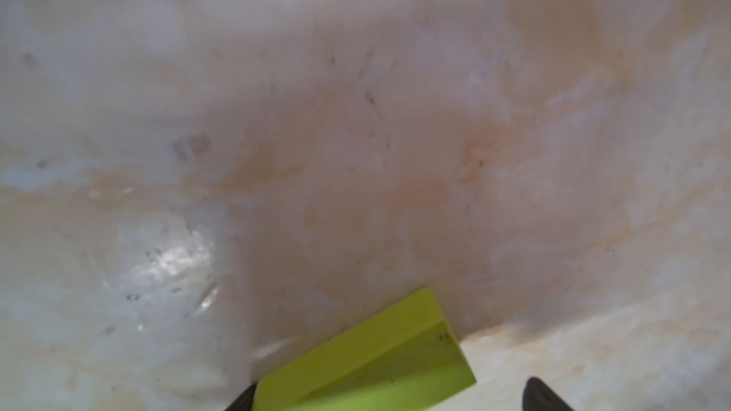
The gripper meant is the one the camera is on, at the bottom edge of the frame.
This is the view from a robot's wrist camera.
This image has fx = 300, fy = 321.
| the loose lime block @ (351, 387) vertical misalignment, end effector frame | up 1.3cm |
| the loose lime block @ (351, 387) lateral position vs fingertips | left 1.1cm |
